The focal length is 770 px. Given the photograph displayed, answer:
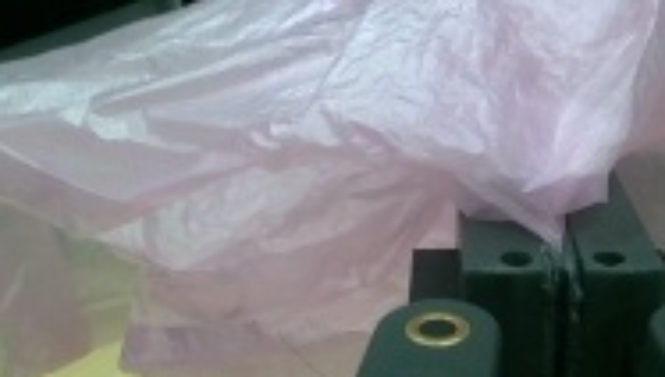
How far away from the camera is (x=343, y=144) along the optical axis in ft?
0.39

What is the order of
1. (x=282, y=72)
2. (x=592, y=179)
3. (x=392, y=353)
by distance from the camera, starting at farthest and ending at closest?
(x=282, y=72), (x=592, y=179), (x=392, y=353)

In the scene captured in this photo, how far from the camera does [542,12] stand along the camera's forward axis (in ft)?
0.41

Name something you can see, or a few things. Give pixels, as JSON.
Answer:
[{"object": "film", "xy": [424, 108]}]

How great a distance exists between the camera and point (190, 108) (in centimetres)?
14.3

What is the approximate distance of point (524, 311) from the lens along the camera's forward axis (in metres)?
0.08

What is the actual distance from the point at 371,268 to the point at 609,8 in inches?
2.27

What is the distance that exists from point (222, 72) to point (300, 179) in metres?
0.03

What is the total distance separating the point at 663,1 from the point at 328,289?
0.07 metres

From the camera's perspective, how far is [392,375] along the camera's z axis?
6.8cm

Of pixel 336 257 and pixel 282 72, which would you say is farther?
pixel 282 72

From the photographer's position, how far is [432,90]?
119mm

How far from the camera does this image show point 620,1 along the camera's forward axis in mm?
122

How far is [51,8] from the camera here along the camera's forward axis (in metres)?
2.08

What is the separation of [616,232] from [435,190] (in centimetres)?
2.9

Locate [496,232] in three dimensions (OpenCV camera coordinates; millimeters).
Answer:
(21, 6, 95)

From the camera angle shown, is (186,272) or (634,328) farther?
(186,272)

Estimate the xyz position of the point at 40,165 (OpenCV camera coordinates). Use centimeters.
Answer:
(-4.9, -0.4, 14.2)
